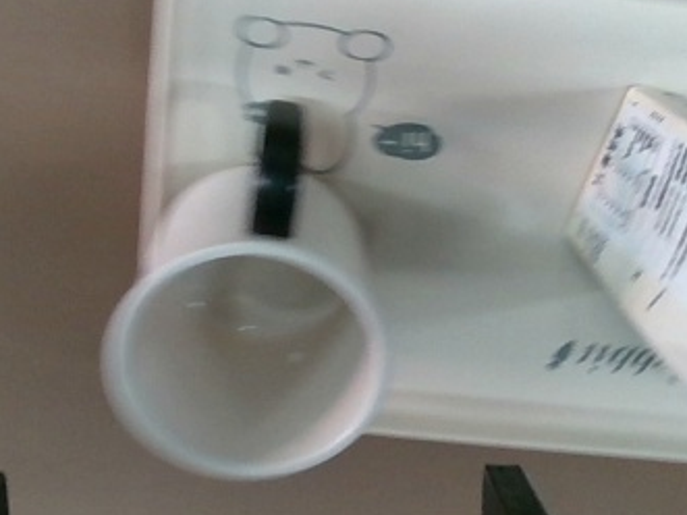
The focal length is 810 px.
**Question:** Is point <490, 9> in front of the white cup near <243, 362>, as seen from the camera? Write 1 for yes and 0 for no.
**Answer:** 1

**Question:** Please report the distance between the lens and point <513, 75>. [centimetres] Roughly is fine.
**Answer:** 32 centimetres from the camera.

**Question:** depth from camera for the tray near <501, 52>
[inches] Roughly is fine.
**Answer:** Close to 12 inches.

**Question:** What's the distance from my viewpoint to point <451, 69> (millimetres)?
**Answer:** It's roughly 319 millimetres from the lens.

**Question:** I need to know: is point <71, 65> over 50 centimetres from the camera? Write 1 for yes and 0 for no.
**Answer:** 0

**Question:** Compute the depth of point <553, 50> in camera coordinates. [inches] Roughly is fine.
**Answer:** It's about 13 inches away.

